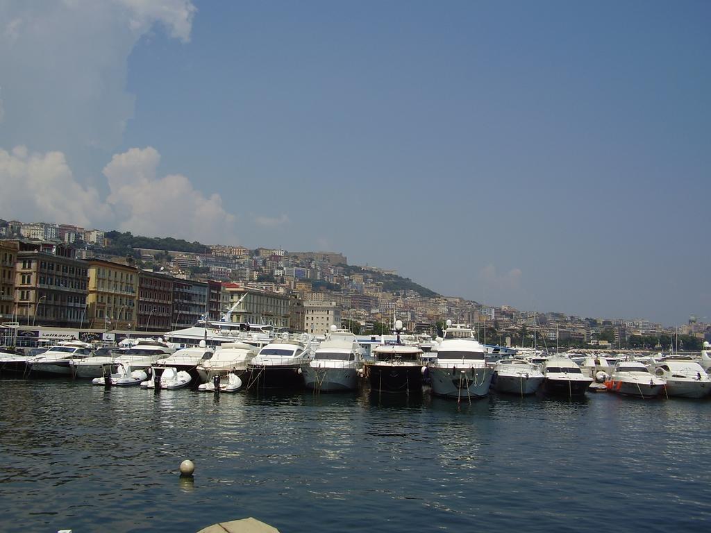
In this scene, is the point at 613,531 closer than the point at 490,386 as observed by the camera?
Yes

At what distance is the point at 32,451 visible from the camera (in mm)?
27484

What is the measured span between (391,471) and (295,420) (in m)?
12.9

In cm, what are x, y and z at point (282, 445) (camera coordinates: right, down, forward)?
(-339, 834, 3059)

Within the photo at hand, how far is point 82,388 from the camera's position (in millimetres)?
52719

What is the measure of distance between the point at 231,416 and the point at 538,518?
2283 cm

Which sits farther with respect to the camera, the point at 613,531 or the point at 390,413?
the point at 390,413

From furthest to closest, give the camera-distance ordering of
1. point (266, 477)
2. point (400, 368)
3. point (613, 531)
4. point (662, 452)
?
point (400, 368) → point (662, 452) → point (266, 477) → point (613, 531)

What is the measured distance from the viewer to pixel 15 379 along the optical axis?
59406mm

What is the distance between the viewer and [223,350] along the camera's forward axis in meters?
58.4

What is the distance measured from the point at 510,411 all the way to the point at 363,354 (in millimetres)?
32363

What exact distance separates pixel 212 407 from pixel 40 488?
2054 centimetres

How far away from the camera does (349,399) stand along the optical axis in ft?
163

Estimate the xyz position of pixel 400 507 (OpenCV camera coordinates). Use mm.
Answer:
(1474, 7820, 21250)

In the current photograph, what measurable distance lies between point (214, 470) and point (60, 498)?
581cm

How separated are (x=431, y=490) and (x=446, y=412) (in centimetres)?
2071

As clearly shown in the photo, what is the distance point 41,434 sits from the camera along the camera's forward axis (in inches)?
1235

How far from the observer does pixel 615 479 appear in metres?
25.9

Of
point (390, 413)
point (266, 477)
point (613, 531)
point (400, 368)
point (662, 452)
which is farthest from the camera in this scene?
point (400, 368)

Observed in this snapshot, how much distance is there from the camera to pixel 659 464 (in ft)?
95.8

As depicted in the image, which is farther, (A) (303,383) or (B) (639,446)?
(A) (303,383)

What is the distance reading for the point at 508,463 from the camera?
28.3 metres

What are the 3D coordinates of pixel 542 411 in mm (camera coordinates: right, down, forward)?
(13146, 10219, 46062)
